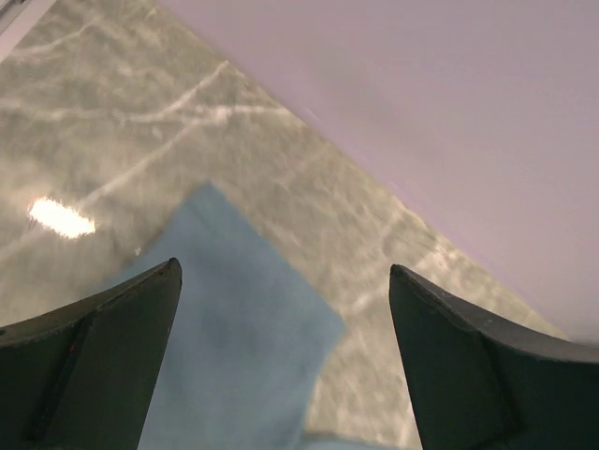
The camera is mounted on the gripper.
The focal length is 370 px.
Q1. sideways offset the cloth at (255, 333) vs gripper
Report lengths in meters. Return JSON. Positive means right.
A1. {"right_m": -0.032}

Q2. From the tips of the fingers, how far forward along the approach axis is the cloth at (255, 333)? Report lengths in meters. Return JSON.
A2. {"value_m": 0.049}

